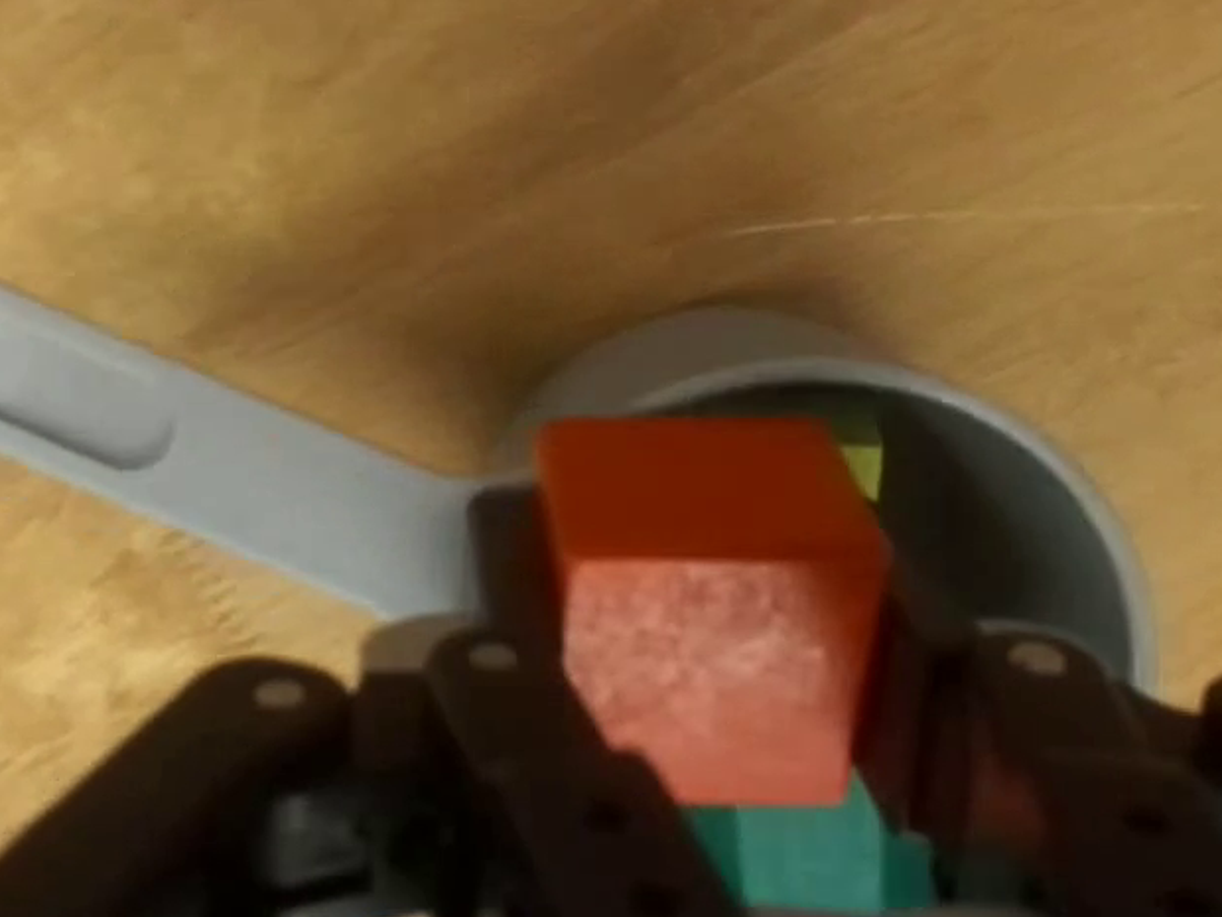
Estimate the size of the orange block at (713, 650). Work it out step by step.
Physical span ≈ 4.3 cm
Opposite edges: (713, 419), (713, 803)
Span in the image = 803 - 419 = 384 px
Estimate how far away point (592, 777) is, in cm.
10.2
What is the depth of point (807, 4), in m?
0.208
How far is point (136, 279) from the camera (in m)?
0.212
